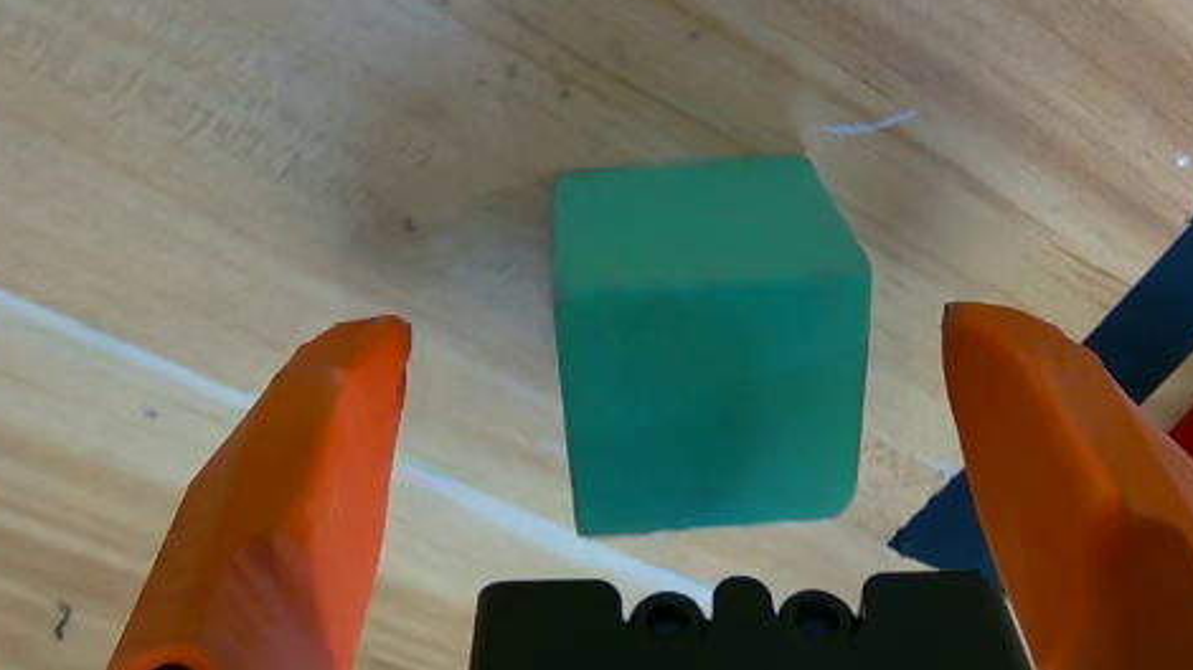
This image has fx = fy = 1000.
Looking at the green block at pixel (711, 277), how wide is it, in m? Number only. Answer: 0.039
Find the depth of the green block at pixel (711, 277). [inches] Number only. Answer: 4.9
